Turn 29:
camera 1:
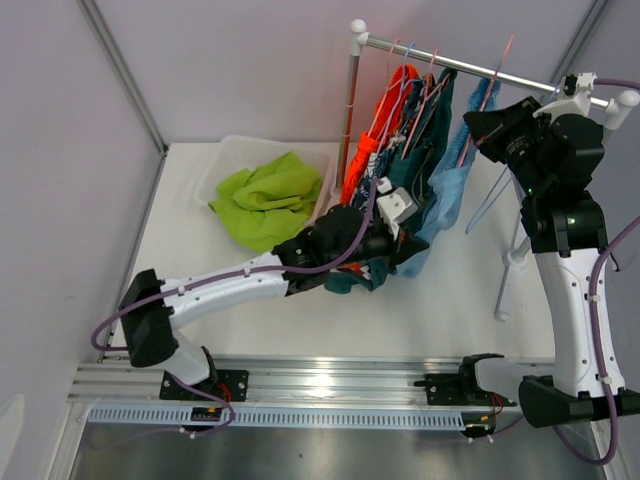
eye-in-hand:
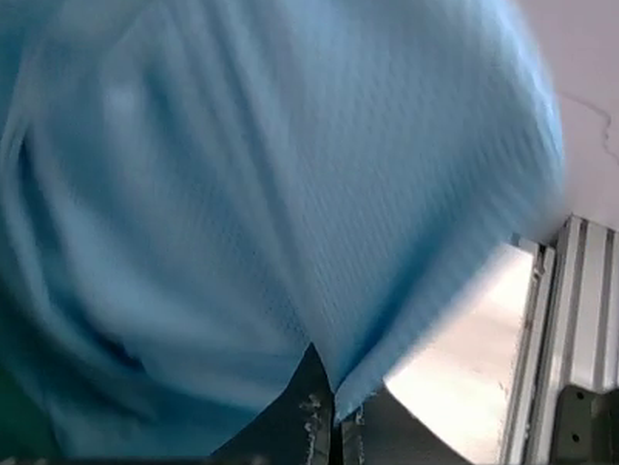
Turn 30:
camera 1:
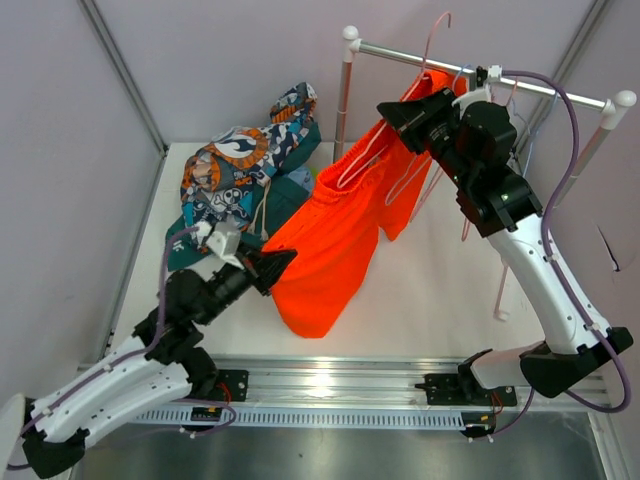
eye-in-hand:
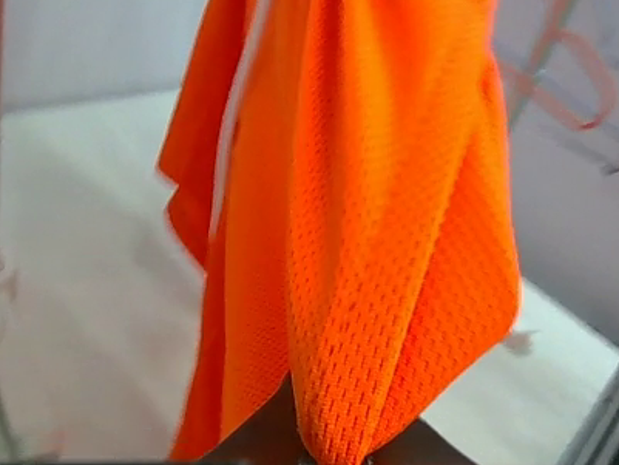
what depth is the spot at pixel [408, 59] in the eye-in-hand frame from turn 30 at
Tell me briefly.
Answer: The spot at pixel [408, 59] in the eye-in-hand frame from turn 30 sits about 0.107 m away.
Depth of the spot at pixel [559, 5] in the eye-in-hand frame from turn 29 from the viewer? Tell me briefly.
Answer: I'd estimate 0.503 m.
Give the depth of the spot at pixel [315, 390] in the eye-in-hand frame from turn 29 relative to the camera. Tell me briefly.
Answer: Estimated at 0.108 m.
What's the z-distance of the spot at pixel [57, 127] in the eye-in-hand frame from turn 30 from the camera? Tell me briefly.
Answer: The depth is 0.722 m.
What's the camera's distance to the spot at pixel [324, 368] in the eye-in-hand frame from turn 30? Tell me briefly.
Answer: I'd estimate 0.085 m.
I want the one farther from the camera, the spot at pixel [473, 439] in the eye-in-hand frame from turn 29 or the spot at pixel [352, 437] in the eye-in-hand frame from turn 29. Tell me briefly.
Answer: The spot at pixel [473, 439] in the eye-in-hand frame from turn 29 sits farther back.
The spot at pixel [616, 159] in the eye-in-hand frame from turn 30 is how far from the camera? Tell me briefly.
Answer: The spot at pixel [616, 159] in the eye-in-hand frame from turn 30 sits about 0.748 m away.
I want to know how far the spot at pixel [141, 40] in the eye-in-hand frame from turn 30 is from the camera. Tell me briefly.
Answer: I'd say 0.814 m.
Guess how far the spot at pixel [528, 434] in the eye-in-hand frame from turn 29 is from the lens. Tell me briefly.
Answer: About 0.474 m from the camera.
